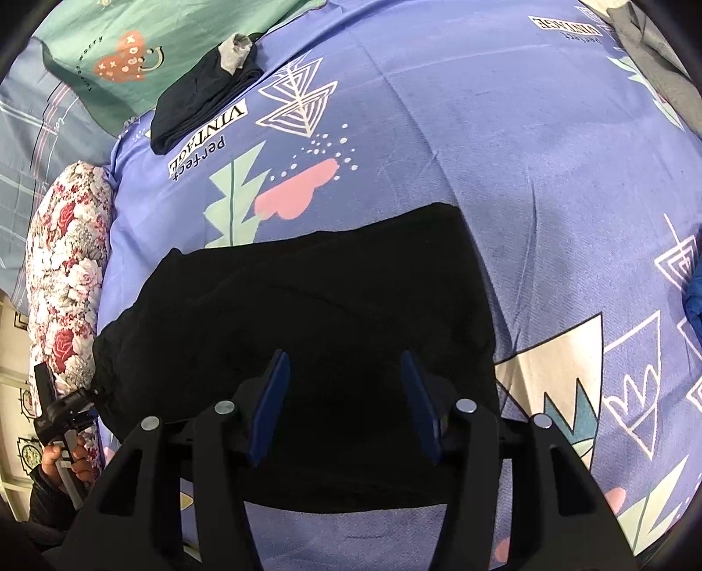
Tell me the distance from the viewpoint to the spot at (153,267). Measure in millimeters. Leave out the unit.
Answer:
272
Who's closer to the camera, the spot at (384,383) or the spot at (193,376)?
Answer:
spot at (384,383)
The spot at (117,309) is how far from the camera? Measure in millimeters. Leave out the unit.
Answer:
300
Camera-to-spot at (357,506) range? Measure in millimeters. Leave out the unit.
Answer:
124
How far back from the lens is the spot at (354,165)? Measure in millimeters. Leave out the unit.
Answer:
198
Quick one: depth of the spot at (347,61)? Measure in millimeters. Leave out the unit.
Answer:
223
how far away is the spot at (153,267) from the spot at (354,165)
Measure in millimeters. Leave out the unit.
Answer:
267
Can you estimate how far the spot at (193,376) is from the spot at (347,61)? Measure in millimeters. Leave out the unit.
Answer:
345
